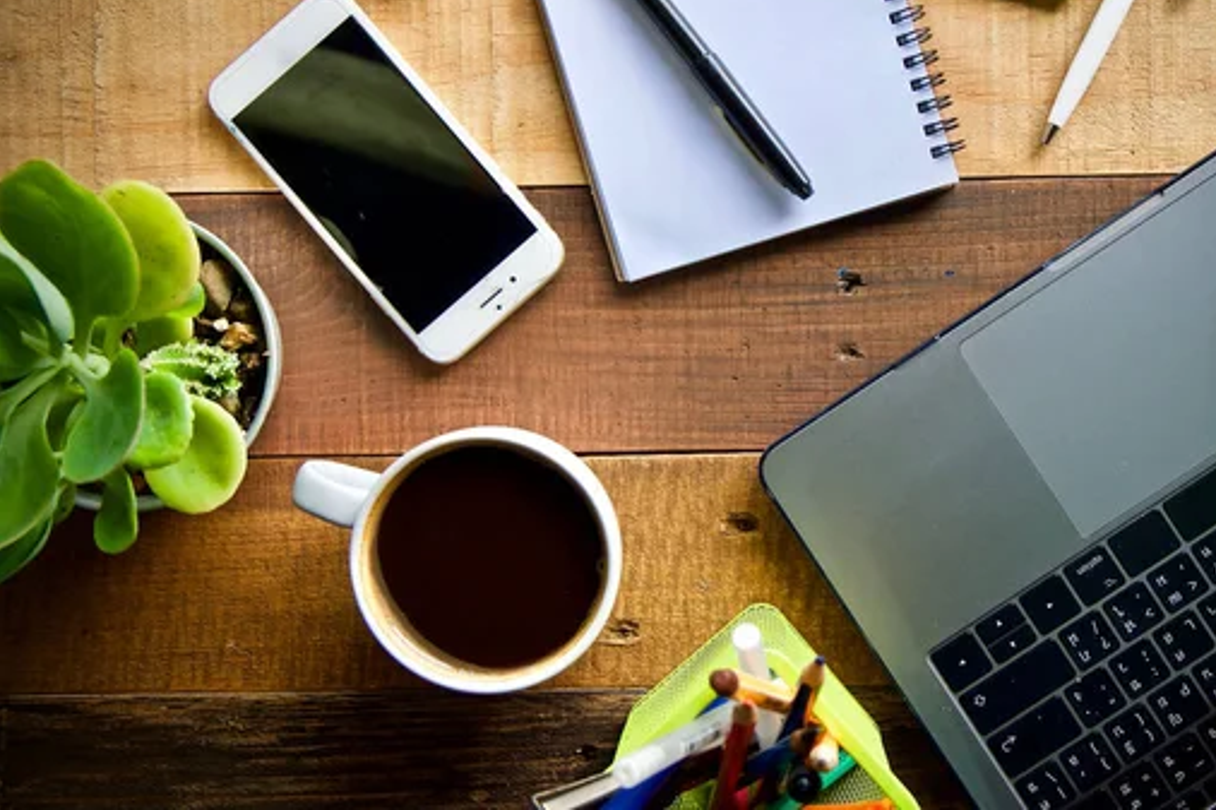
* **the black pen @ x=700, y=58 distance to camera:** 73.7 cm
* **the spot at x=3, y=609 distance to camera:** 75.0 cm
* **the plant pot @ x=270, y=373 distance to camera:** 71.7 cm
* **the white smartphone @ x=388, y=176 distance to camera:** 73.9 cm
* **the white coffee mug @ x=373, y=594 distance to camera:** 69.7 cm
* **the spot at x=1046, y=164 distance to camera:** 74.9 cm
